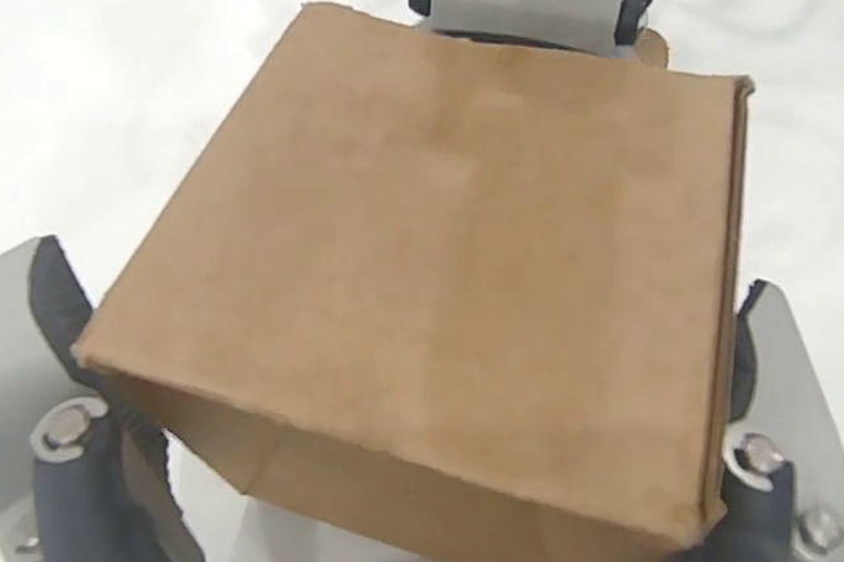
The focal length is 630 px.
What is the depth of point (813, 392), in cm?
9.2
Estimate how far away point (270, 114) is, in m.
0.107
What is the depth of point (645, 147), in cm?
9.9
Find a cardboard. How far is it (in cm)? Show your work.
Position in the image: (430, 300)
Edge pixels: (139, 248), (729, 354)
Span in pixels = sqrt((729 - 139)^2 + (354 - 248)^2) = 599 px
Physical span: about 8.4 cm
Depth = focal length * physical span / span in pixels = 630 * 8.4 / 599 = 8.8 cm
